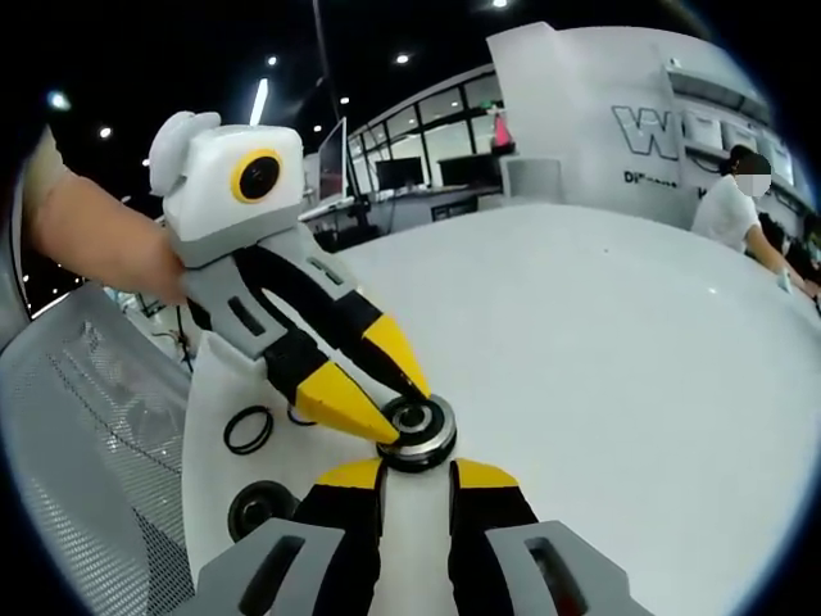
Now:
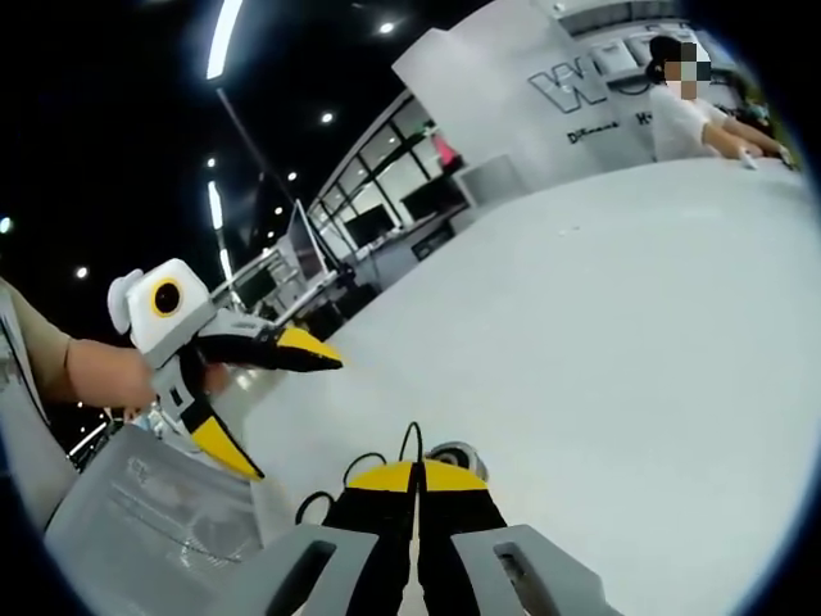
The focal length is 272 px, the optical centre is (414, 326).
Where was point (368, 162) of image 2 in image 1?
[423, 115]
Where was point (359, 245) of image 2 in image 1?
[381, 188]
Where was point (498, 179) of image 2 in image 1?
[541, 179]
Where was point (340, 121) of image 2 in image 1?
[416, 67]
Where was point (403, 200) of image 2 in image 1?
[440, 162]
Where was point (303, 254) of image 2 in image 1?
[325, 177]
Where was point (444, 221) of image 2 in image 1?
[472, 196]
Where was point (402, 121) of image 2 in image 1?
[472, 90]
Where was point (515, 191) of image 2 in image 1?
[552, 197]
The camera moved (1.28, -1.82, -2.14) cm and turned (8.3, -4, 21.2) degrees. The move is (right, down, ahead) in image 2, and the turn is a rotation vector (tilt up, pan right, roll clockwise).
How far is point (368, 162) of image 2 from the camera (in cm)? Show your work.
Match in image 1: (423, 115)
Lens distortion: too large to triangulate
Estimated depth ≈ 337.0 cm
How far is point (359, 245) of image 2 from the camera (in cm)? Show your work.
Match in image 1: (381, 188)
Lens distortion: too large to triangulate
Estimated depth ≈ 249.2 cm
